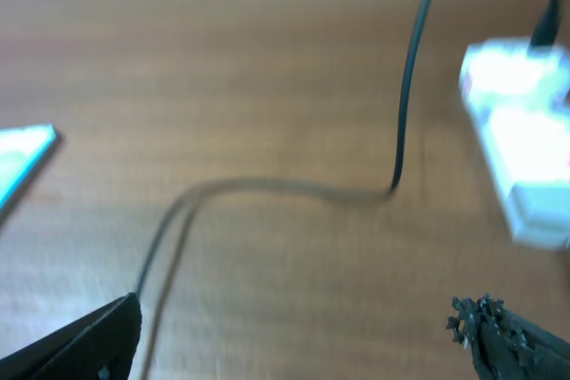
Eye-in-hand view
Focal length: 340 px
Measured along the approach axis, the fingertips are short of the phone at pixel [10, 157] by 0.219 metres.
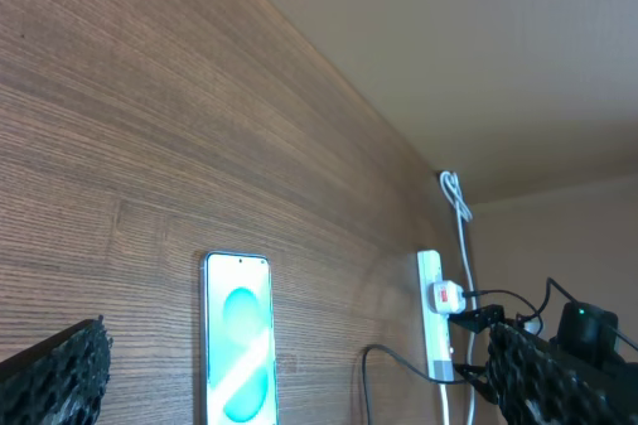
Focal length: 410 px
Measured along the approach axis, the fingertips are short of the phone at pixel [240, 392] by 0.128 metres.
